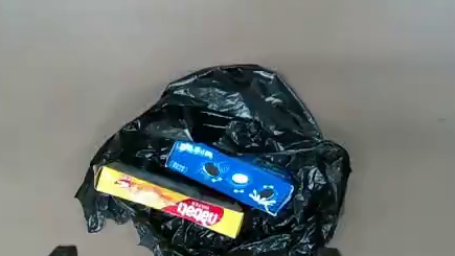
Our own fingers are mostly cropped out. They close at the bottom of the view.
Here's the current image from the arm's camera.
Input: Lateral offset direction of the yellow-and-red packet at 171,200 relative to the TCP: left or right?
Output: Left.
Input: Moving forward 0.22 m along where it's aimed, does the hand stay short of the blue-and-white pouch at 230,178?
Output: Yes.
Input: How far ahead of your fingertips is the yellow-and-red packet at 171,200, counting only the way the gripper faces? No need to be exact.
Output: About 37 cm.
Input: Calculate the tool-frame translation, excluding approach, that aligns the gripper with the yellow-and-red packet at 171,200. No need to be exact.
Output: 6 cm left, 10 cm down.
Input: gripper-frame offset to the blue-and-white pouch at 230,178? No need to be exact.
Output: 1 cm right, 8 cm down, 40 cm forward.
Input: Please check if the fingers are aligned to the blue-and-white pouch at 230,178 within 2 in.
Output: No.
